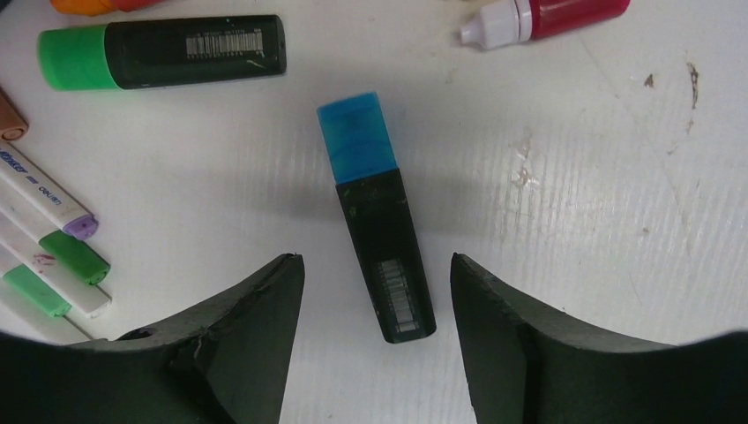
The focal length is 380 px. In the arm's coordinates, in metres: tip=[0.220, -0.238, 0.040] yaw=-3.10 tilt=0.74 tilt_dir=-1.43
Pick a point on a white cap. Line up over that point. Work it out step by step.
White cap: at (499, 24)
Going straight down, the gripper lands at: (377, 256)
Gap right in the image ≈ 0.045 m
Gap up in the image ≈ 0.089 m
Image right, in the arm's axes = (cos(yaw), sin(yaw)) = (cos(-3.10), sin(-3.10)) = (-0.999, -0.042)
Image up, in the arm's axes = (-sin(yaw), cos(yaw)) = (0.042, -0.999)
Move = gap right * image right + gap up * image up = 0.045 * (-0.999, -0.042) + 0.089 * (0.042, -0.999) = (-0.041, -0.091) m
Goal = tip + move = (0.220, -0.238) + (-0.041, -0.091) = (0.179, -0.329) m
Length of the move = sqrt((-0.041)^2 + (-0.091)^2) = 0.100 m
Already lined up (within 0.02 m)? 0.100 >= 0.02, so no
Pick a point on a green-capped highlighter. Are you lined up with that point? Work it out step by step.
Green-capped highlighter: at (163, 51)
Going straight down, the gripper lands at: (377, 256)
Gap right in the image ≈ -0.091 m
Gap up in the image ≈ 0.085 m
Image right, in the arm's axes = (cos(yaw), sin(yaw)) = (cos(-3.10), sin(-3.10)) = (-0.999, -0.042)
Image up, in the arm's axes = (-sin(yaw), cos(yaw)) = (0.042, -0.999)
Move = gap right * image right + gap up * image up = -0.091 * (-0.999, -0.042) + 0.085 * (0.042, -0.999) = (0.094, -0.081) m
Goal = tip + move = (0.220, -0.238) + (0.094, -0.081) = (0.314, -0.319) m
Length of the move = sqrt(0.094^2 + (-0.081)^2) = 0.124 m
Lined up (within 0.02 m)? 0.124 >= 0.02, so no
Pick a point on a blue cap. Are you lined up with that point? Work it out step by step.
Blue cap: at (359, 140)
Going straight down, the gripper lands at: (377, 256)
Gap right in the image ≈ -0.007 m
Gap up in the image ≈ 0.047 m
Image right, in the arm's axes = (cos(yaw), sin(yaw)) = (cos(-3.10), sin(-3.10)) = (-0.999, -0.042)
Image up, in the arm's axes = (-sin(yaw), cos(yaw)) = (0.042, -0.999)
Move = gap right * image right + gap up * image up = -0.007 * (-0.999, -0.042) + 0.047 * (0.042, -0.999) = (0.009, -0.047) m
Goal = tip + move = (0.220, -0.238) + (0.009, -0.047) = (0.229, -0.285) m
Length of the move = sqrt(0.009^2 + (-0.047)^2) = 0.048 m
Lined up (within 0.02 m)? 0.048 >= 0.02, so no
